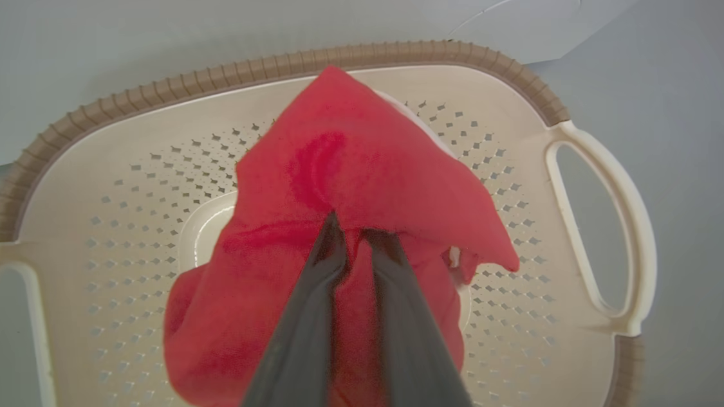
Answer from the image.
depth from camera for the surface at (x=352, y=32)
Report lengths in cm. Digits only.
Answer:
20.0
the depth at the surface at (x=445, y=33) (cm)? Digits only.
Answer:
22.1
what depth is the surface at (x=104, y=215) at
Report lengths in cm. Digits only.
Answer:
18.4
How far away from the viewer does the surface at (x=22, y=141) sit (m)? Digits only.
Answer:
0.242
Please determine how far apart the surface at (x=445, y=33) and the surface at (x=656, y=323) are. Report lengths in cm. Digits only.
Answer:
37.3
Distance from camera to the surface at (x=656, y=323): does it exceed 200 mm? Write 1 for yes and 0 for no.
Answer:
1
